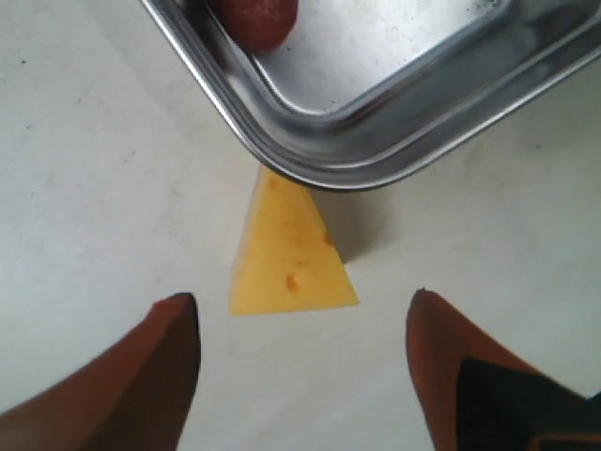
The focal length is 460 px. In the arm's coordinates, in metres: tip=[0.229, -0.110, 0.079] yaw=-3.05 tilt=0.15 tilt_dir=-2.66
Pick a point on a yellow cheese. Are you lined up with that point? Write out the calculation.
Yellow cheese: at (288, 270)
Going straight down, the gripper lands at: (283, 249)
Error right in the picture ≈ 0.002 m
Error up in the picture ≈ -0.008 m
Picture right, in the arm's axes = (cos(yaw), sin(yaw)) = (cos(-3.05), sin(-3.05)) = (-0.996, -0.091)
Picture up, in the arm's axes = (-sin(yaw), cos(yaw)) = (0.091, -0.996)
Move = error right × picture right + error up × picture up = 0.002 × (-0.996, -0.091) + (-0.008) × (0.091, -0.996) = (-0.003, 0.008) m
Goal = tip + move = (0.229, -0.110) + (-0.003, 0.008) = (0.226, -0.102) m
Length of the move = √((-0.003)² + 0.008²) = 0.009 m
Lined up (within 0.02 m)? 0.009 < 0.02, so yes
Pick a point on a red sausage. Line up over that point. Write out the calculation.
Red sausage: at (259, 23)
Going straight down, the gripper lands at: (283, 249)
Error right in the picture ≈ -0.006 m
Error up in the picture ≈ 0.078 m
Picture right, in the arm's axes = (cos(yaw), sin(yaw)) = (cos(-3.05), sin(-3.05)) = (-0.996, -0.091)
Picture up, in the arm's axes = (-sin(yaw), cos(yaw)) = (0.091, -0.996)
Move = error right × picture right + error up × picture up = -0.006 × (-0.996, -0.091) + 0.078 × (0.091, -0.996) = (0.013, -0.077) m
Goal = tip + move = (0.229, -0.110) + (0.013, -0.077) = (0.242, -0.187) m
Length of the move = √(0.013² + (-0.077)²) = 0.078 m
Already lined up (within 0.02 m)? 0.078 ≥ 0.02, so no
